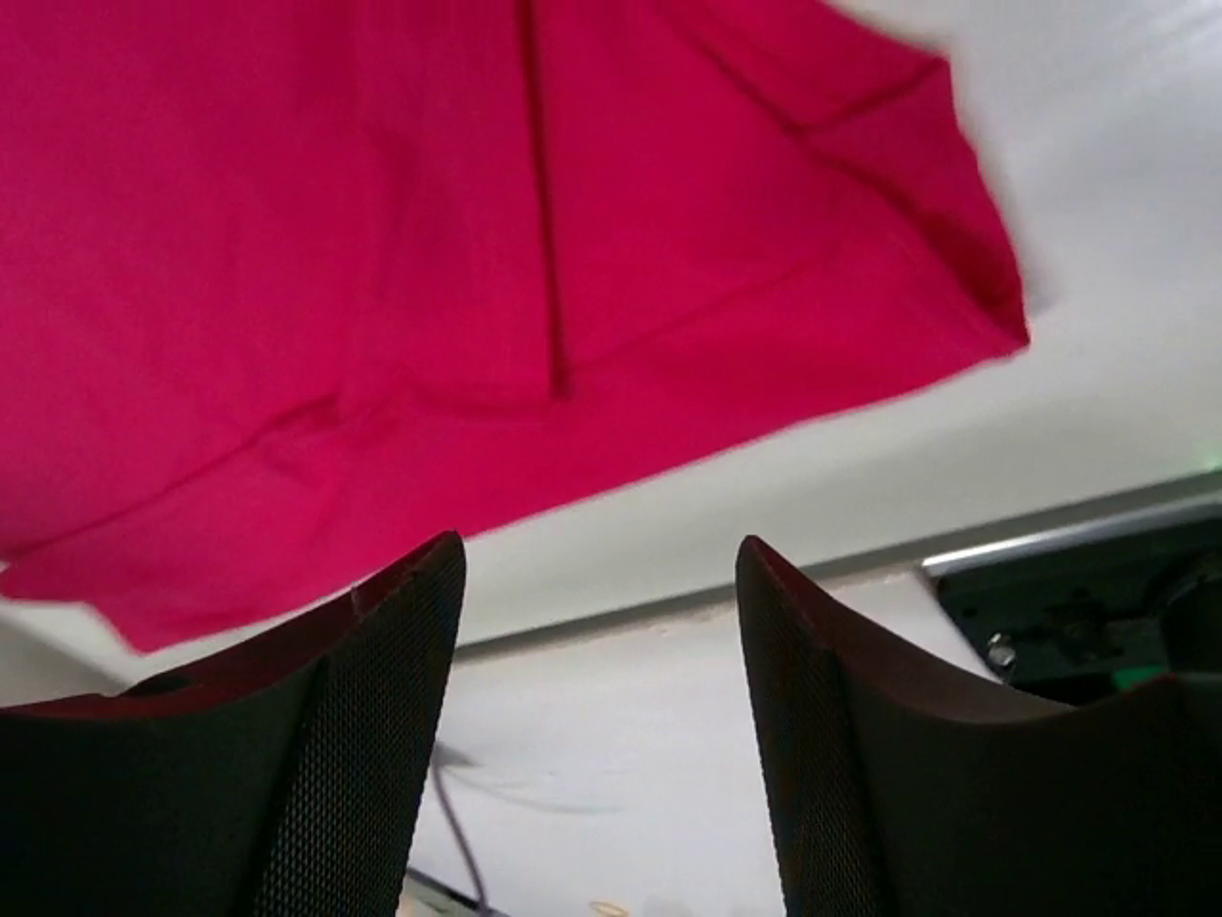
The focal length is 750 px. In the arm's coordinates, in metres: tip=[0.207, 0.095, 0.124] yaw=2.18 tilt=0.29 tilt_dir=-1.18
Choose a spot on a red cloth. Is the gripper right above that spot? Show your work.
Red cloth: at (478, 249)
Going straight down, the gripper lands at: (713, 265)
Error right in the image ≈ -0.073 m
Error up in the image ≈ -0.004 m
Image right, in the arm's axes = (cos(yaw), sin(yaw)) = (cos(2.18), sin(2.18)) = (-0.572, 0.820)
Image up, in the arm's axes = (-sin(yaw), cos(yaw)) = (-0.820, -0.572)
Move = error right × image right + error up × image up = -0.073 × (-0.572, 0.820) + (-0.004) × (-0.820, -0.572) = (0.045, -0.058) m
Goal = tip + move = (0.207, 0.095) + (0.045, -0.058) = (0.252, 0.037) m
Distance to move = √(0.045² + (-0.058)²) = 0.073 m
Lined up (within 0.02 m)? 0.073 ≥ 0.02, so no
